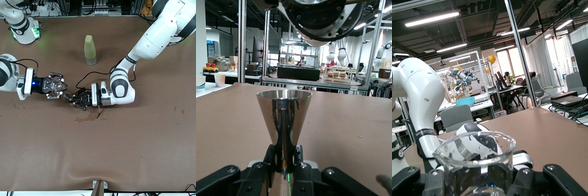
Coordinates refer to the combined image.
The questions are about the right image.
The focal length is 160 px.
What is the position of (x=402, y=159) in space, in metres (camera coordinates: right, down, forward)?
(-0.444, 0.312, 0.814)

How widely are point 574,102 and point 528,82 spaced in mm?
470

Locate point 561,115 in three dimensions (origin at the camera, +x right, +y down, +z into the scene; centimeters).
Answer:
(48.1, 11.9, 104.1)

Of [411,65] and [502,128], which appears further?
[502,128]

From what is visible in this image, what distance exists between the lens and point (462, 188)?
95 mm

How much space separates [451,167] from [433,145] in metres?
0.330

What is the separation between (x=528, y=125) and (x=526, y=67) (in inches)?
24.41

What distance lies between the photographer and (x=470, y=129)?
0.950 ft

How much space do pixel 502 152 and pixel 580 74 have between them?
116.0 centimetres

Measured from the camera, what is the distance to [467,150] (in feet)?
0.466

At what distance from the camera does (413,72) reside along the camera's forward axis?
494 mm

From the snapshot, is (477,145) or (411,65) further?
(411,65)

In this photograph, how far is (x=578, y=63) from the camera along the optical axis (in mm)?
1065

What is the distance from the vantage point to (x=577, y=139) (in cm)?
69.1

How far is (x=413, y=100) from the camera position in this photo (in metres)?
0.459

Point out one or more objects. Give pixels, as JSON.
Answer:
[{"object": "clear glass beaker", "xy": [474, 162]}]

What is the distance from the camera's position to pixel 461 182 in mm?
96

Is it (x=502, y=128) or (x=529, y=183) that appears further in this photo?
(x=502, y=128)
